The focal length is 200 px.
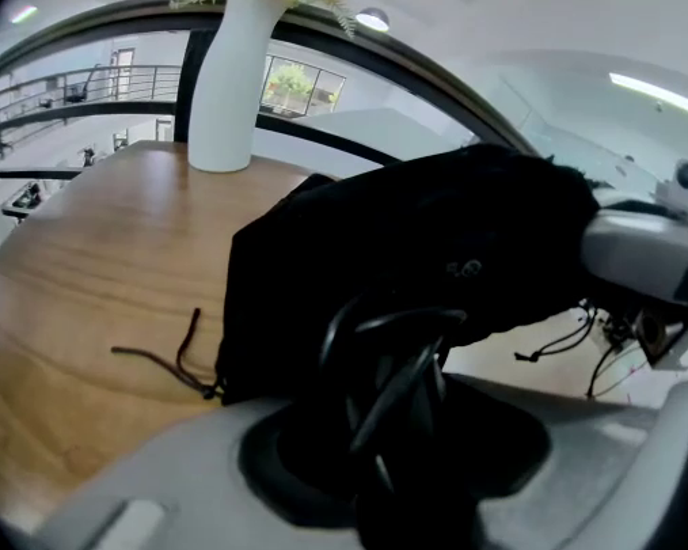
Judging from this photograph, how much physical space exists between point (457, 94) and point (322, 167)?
345 mm

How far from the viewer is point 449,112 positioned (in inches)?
13.73

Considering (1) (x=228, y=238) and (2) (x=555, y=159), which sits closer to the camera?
(1) (x=228, y=238)

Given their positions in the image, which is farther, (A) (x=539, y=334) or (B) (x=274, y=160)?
(B) (x=274, y=160)

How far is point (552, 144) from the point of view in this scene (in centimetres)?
232.3

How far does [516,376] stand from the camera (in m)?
0.15

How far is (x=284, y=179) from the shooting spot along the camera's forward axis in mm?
305

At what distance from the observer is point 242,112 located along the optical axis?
223mm

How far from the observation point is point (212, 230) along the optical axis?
0.18 meters

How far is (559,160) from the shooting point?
91.18 inches

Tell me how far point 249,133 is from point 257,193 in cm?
10.0

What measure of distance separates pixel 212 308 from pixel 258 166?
0.27 meters

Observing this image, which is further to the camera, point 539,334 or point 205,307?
point 539,334

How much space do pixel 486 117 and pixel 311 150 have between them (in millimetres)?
422

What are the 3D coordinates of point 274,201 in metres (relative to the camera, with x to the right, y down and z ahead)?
(-0.089, -0.091, 0.252)

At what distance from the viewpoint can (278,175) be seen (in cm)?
30.8

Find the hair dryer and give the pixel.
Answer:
(384, 351)

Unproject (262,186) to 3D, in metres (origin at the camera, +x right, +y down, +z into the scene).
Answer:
(-0.115, -0.120, 0.269)
